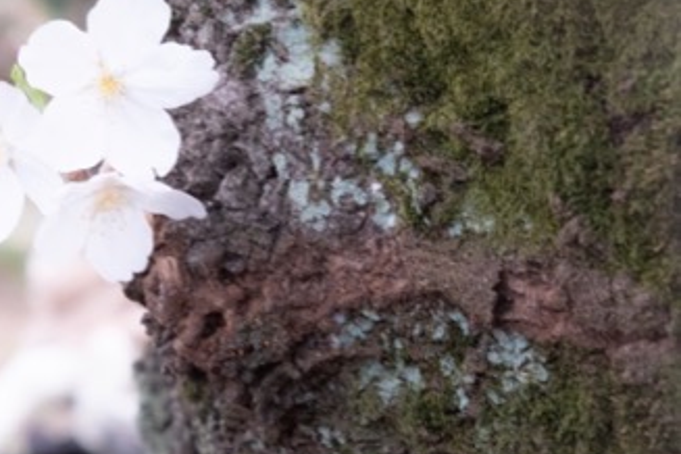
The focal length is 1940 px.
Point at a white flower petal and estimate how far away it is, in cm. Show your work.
Location: (173, 76)
Edge pixels: (130, 88), (213, 67)
Size in the image = √((213 − 130)² + (88 − 67)²) = 86 px
Physical size ≈ 1.7 cm
Distance from the camera = focal length × physical size ÷ size in the image = 1940 × 1.7 ÷ 86 = 38.3 cm
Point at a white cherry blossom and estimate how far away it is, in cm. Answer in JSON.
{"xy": [115, 84], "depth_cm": 38.7}
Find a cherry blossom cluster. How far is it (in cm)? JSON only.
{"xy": [69, 136], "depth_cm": 38.6}
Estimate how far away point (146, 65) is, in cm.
38.7
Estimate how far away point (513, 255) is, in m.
0.392
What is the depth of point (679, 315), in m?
0.388
